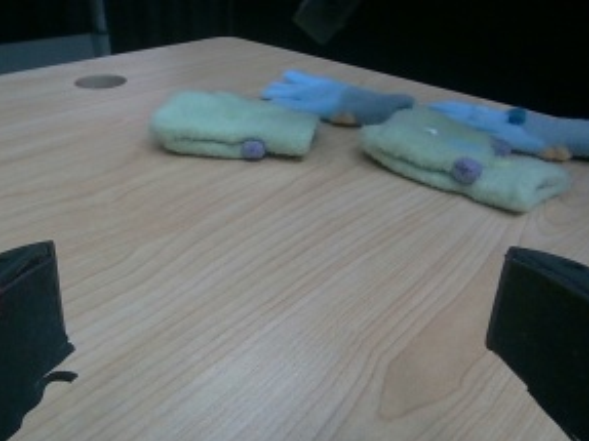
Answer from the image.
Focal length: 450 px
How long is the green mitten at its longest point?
108 millimetres
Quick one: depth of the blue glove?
321 millimetres
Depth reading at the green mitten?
297 millimetres
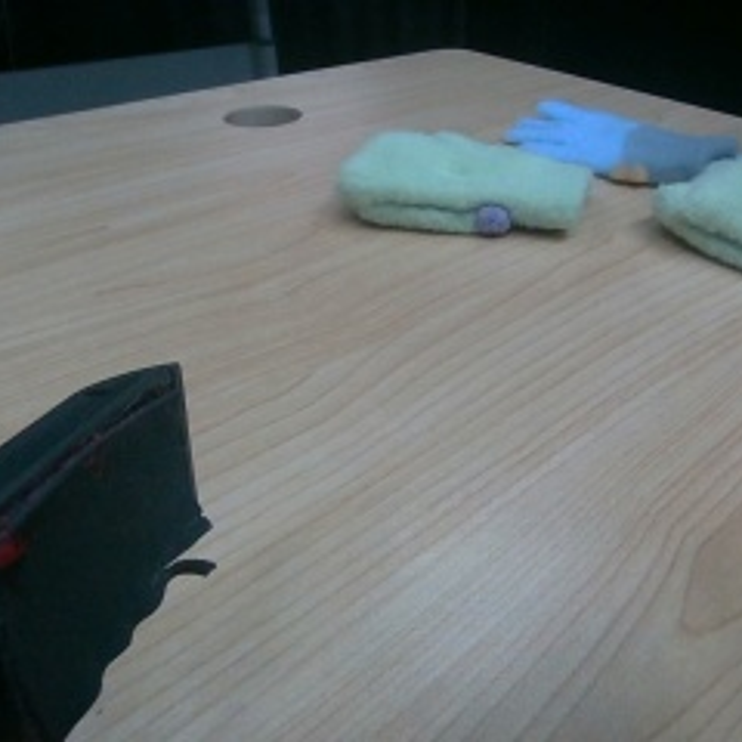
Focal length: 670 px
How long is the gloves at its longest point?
106 millimetres
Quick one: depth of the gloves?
293 millimetres
